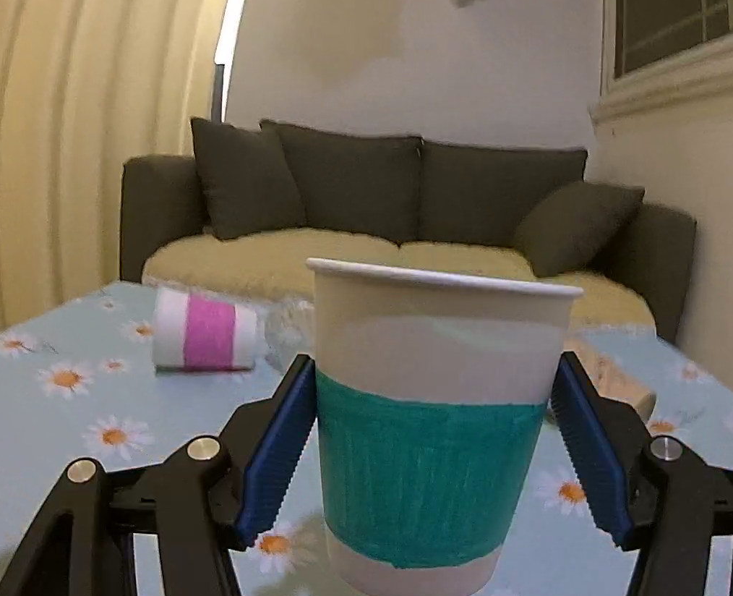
the point at column 476, row 90 depth (from camera): 139 centimeters.
less depth (the point at column 711, row 382 vs the point at column 382, row 43): The point at column 711, row 382.
depth to the point at column 343, row 518: 11 centimeters.
nearer to lens (the point at column 491, row 323 / the point at column 233, row 139): The point at column 491, row 323.
measured depth of the point at column 375, row 2: 134 centimeters.
Euclidean the point at column 233, row 139–the point at column 375, row 2: 79 centimeters.
distance between the point at column 711, row 382 and the point at column 343, row 518: 47 centimeters.
